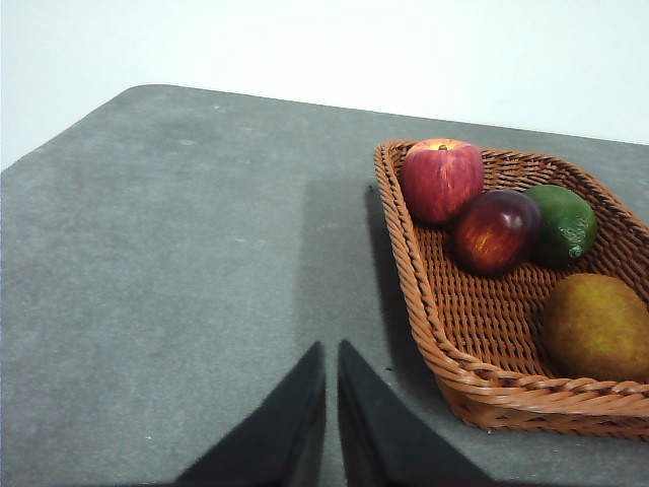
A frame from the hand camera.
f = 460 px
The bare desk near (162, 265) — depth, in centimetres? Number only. 33.0
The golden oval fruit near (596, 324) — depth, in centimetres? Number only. 25.1
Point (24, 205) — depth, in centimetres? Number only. 37.3
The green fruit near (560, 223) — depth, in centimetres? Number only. 34.4
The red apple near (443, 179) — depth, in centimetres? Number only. 36.5
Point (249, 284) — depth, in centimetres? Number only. 32.3
